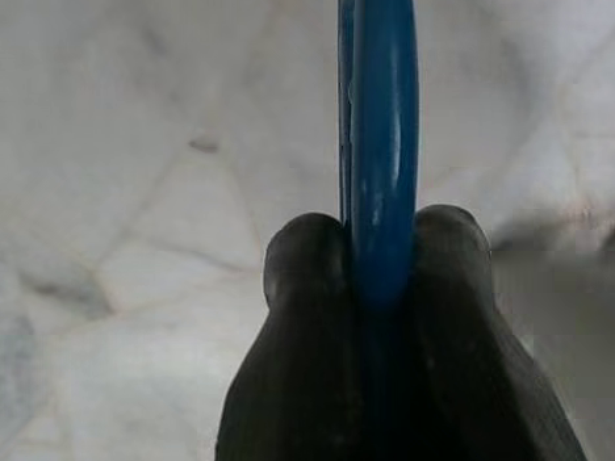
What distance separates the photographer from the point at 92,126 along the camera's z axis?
2.025 ft

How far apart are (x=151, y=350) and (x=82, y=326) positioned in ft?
0.307

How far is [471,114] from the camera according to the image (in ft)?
1.826

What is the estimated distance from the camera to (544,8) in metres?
0.539

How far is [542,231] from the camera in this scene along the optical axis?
1.904ft

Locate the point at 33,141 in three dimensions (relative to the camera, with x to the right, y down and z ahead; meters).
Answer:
(-0.323, -0.105, 0.629)

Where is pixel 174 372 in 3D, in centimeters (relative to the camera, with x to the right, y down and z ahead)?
(-16.6, 17.7, 66.1)

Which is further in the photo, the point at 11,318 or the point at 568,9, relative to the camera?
the point at 11,318

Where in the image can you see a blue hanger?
[379, 112]

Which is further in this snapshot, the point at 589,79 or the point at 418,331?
the point at 589,79

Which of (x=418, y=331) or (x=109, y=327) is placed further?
(x=109, y=327)

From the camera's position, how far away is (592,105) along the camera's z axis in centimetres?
54.7

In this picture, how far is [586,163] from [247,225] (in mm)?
383

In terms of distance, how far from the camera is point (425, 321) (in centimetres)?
6.6

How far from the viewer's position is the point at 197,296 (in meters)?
0.644

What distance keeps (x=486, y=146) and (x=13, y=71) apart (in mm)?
539

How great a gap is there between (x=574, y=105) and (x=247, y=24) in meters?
0.358

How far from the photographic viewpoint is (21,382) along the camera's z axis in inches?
27.08
